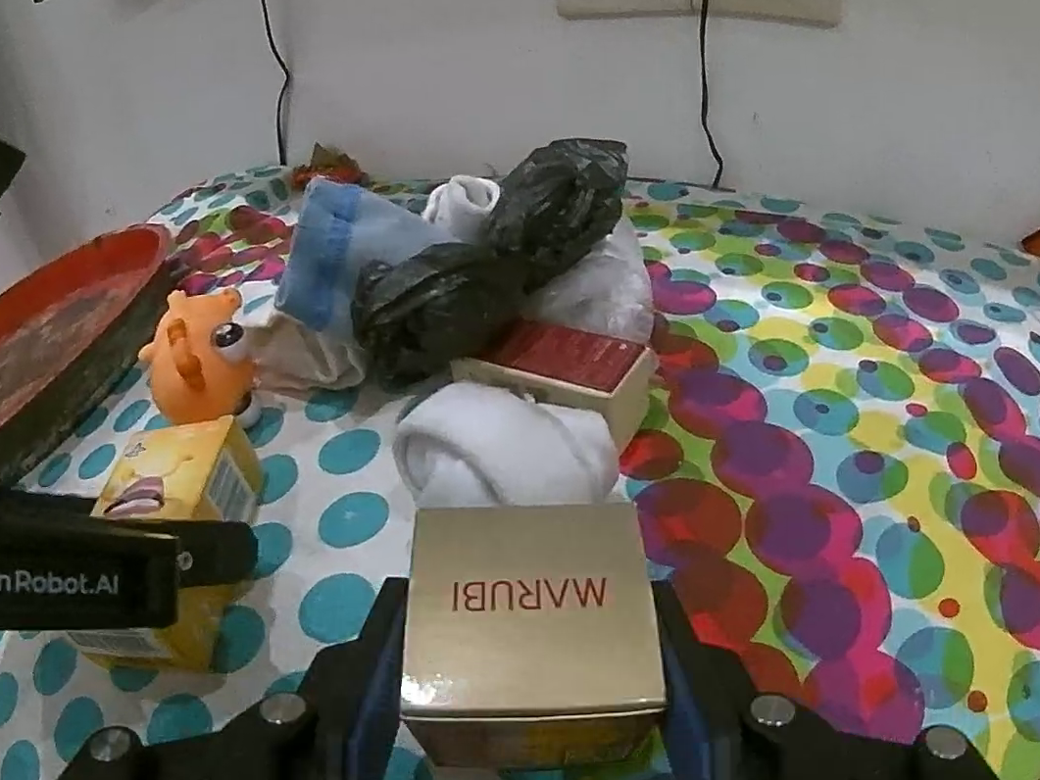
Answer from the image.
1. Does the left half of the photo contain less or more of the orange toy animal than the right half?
more
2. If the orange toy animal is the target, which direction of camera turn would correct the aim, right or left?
left
